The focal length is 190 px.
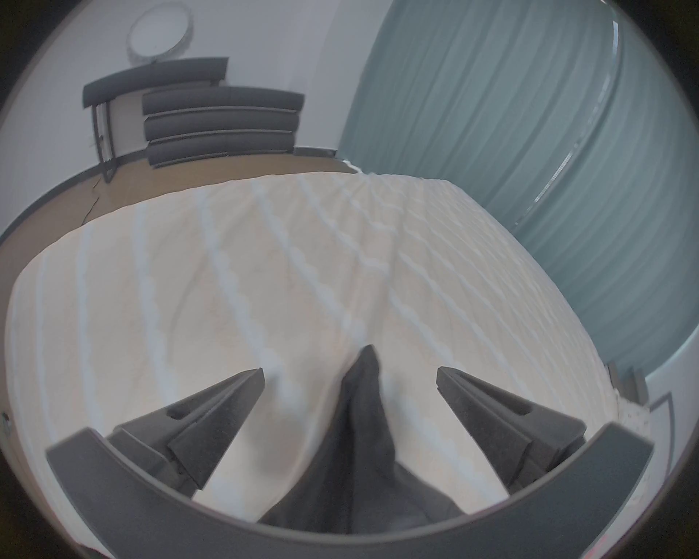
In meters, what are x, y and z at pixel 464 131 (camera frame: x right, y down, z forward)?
(0.753, -0.958, 0.906)

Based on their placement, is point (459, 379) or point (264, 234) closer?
point (459, 379)

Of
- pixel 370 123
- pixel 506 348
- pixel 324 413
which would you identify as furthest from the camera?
pixel 370 123

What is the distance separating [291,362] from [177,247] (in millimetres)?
157

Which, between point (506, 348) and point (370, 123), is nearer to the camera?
point (506, 348)

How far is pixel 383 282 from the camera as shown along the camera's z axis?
0.210 meters

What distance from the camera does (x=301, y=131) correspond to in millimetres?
1407

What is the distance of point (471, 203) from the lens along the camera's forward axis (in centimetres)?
70.9

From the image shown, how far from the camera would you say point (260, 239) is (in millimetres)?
189

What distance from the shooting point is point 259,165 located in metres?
1.249

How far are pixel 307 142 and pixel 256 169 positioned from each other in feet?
2.172

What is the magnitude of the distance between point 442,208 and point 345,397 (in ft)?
1.734

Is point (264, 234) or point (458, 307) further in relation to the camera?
point (458, 307)

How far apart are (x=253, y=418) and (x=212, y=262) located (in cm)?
13.6

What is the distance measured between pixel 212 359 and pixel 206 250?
0.106 m

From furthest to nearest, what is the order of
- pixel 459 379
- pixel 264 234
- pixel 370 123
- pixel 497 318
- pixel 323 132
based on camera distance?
pixel 323 132, pixel 370 123, pixel 497 318, pixel 264 234, pixel 459 379

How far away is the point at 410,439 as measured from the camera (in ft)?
0.384

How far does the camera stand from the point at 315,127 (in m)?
1.435

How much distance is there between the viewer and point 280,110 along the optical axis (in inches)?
45.00

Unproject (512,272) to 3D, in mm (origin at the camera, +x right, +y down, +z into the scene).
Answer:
(433, -18, 402)

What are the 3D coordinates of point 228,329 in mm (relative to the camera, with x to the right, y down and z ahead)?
(-91, 38, 126)

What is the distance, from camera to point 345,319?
165 millimetres

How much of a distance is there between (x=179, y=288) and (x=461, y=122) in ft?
5.092
